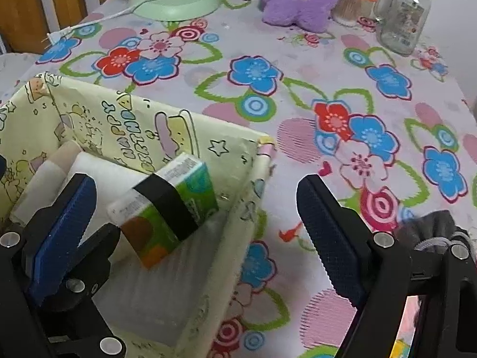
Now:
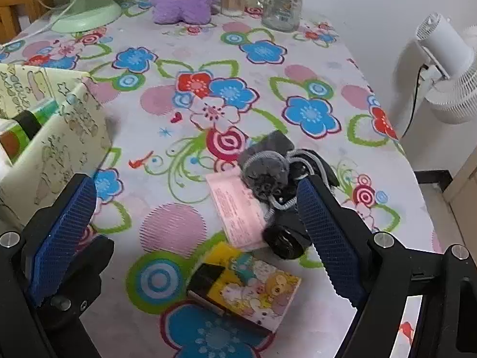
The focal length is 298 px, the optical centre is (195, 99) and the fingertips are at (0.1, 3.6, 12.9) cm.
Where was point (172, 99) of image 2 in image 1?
[314, 140]
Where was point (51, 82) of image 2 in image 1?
[198, 136]
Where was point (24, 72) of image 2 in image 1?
[150, 111]
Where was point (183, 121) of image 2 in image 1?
[333, 175]
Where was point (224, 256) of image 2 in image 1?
[395, 353]
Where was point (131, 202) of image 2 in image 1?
[288, 289]
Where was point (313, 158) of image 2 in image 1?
[467, 240]
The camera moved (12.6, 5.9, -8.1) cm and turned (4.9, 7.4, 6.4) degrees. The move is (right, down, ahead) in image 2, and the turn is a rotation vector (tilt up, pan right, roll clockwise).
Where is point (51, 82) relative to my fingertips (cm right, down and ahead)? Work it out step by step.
Match in image 1: (198, 136)
Lens distortion: too large to triangulate
Depth by eye ~ 27.4 cm
Right of the camera ~ -14.5 cm
Down from the camera ~ -1.6 cm
Offset = (right, down, depth) - fingertips = (-14.5, -1.6, 27.4) - (0.1, 3.6, 12.9) = (-14.6, -5.2, 14.5) cm
Between the fingers? no
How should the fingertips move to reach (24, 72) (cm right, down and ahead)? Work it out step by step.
Match in image 1: (150, 111)
Lens distortion: too large to triangulate
Depth by eye ~ 27.6 cm
Right of the camera ~ -18.0 cm
Down from the camera ~ -2.8 cm
Offset = (right, down, depth) - fingertips = (-18.0, -2.8, 27.6) - (0.1, 3.6, 12.9) = (-18.1, -6.4, 14.7) cm
Between the fingers? no
